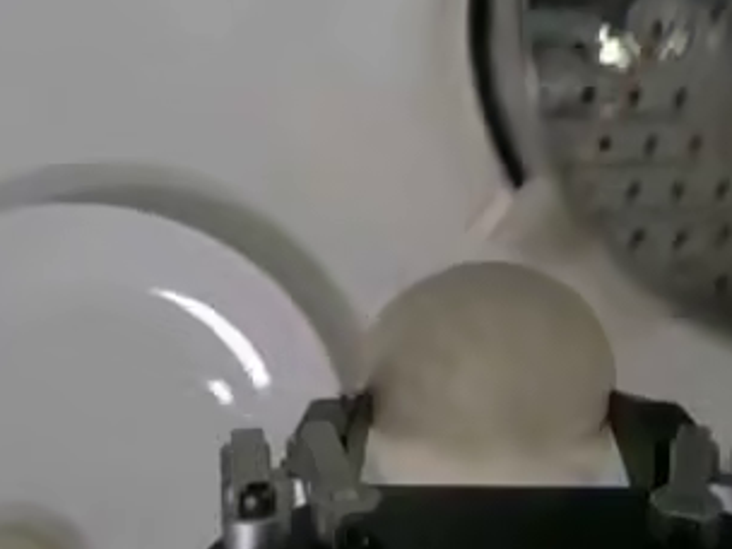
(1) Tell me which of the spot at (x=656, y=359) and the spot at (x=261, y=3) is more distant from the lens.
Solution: spot at (x=656, y=359)
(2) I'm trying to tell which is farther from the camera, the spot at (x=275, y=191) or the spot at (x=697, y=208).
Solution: spot at (x=275, y=191)
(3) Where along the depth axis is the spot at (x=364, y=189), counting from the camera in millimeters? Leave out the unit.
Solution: 497
